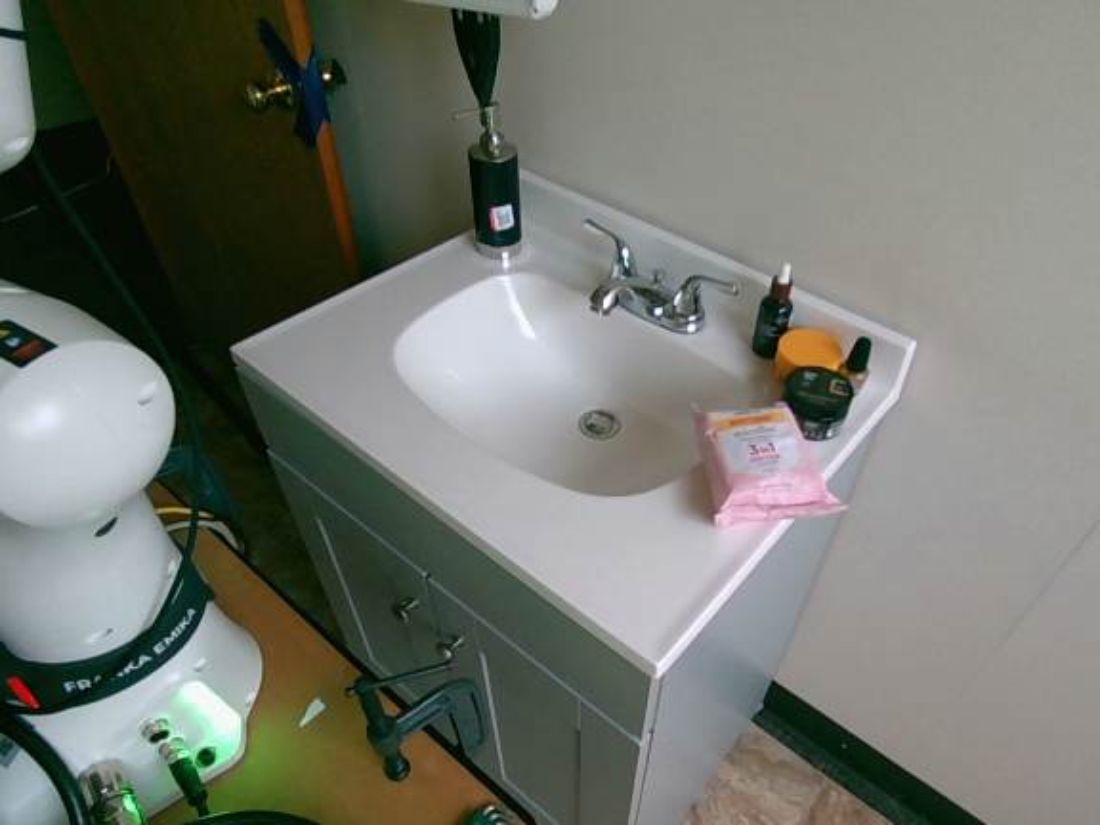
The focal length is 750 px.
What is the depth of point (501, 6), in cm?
78.3
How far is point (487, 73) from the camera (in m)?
0.85
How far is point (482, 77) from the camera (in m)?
0.85
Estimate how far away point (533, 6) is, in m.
0.76
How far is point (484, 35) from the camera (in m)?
0.82
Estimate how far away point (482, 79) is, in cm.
85.3
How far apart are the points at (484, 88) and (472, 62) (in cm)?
2.9
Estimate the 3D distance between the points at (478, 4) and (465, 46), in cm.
5.5
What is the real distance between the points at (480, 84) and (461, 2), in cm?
8.2
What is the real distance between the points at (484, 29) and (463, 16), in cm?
3.0
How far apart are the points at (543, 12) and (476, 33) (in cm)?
9.4
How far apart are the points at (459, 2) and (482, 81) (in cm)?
7.9
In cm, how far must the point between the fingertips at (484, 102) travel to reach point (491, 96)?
1.1
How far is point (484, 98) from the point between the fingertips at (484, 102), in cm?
1.4
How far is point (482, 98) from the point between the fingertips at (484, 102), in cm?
1.5
